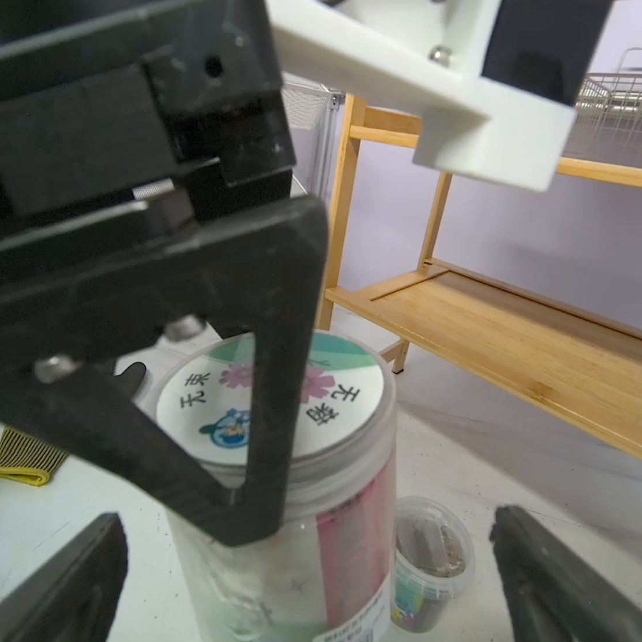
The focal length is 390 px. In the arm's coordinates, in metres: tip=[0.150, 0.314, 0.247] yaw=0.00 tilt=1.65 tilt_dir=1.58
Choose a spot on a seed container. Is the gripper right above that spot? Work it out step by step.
Seed container: at (300, 583)
Where the gripper would land: (295, 622)
Offset right in the image ≈ 0.001 m
Offset up in the image ≈ 0.005 m
Image right, in the arm's axes = (cos(yaw), sin(yaw)) = (cos(0.00), sin(0.00)) = (1.000, 0.000)
Image up, in the arm's axes = (-sin(yaw), cos(yaw)) = (0.000, 1.000)
Move = offset right * image right + offset up * image up = 0.001 * (1.000, 0.000) + 0.005 * (0.000, 1.000) = (0.001, 0.005) m
Target = tip + move = (0.150, 0.314) + (0.001, 0.005) = (0.151, 0.319) m
Length of the move = sqrt(0.001^2 + 0.005^2) = 0.005 m
Lined up (within 0.02 m)? 0.005 < 0.02, so yes
